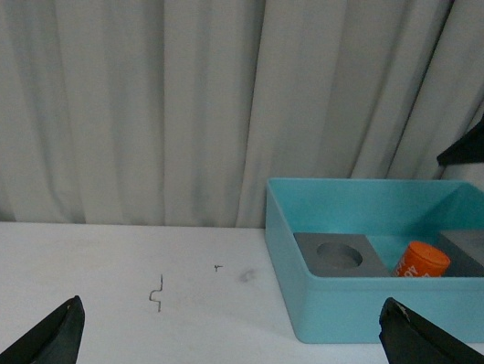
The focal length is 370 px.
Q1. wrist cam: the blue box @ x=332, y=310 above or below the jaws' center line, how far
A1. 19.8 centimeters down.

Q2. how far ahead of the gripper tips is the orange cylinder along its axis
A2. 25.9 centimeters.

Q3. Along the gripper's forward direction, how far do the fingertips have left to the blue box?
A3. 20.7 centimeters.

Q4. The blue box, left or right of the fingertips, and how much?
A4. 13.9 centimeters right.

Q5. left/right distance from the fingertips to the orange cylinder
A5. 25.5 centimeters right.

